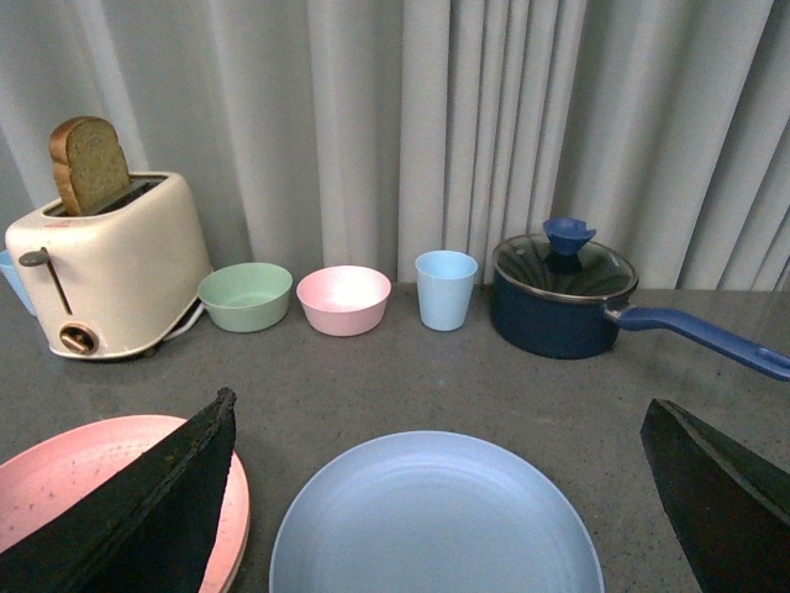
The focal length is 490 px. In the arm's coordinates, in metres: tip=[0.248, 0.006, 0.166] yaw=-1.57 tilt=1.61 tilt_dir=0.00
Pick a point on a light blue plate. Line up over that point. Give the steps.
Light blue plate: at (435, 518)
Spot straight below the gripper: below the picture
Gap right in the picture ≈ 0.014 m
Gap up in the picture ≈ 0.181 m
Picture right, in the arm's axes = (cos(yaw), sin(yaw)) = (cos(-1.57), sin(-1.57)) = (0.001, -1.000)
Picture up, in the arm's axes = (-sin(yaw), cos(yaw)) = (1.000, 0.001)
Move = gap right * picture right + gap up * picture up = 0.014 * (0.001, -1.000) + 0.181 * (1.000, 0.001) = (0.181, -0.014) m
Target = tip + move = (0.248, 0.006) + (0.181, -0.014) = (0.429, -0.008) m
Distance to move = sqrt(0.181^2 + (-0.014)^2) = 0.182 m
Lined up before the move (within 0.02 m)? 0.182 >= 0.02, so no
